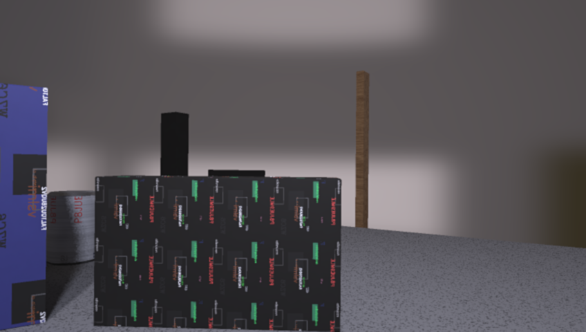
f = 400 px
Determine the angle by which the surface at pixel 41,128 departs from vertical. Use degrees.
approx. 0°
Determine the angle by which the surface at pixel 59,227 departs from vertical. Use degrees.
approx. 0°
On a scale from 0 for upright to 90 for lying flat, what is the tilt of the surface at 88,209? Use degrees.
approx. 0°
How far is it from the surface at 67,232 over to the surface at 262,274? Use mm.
approx. 389 millimetres
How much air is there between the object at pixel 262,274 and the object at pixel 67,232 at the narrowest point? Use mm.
approx. 221 millimetres
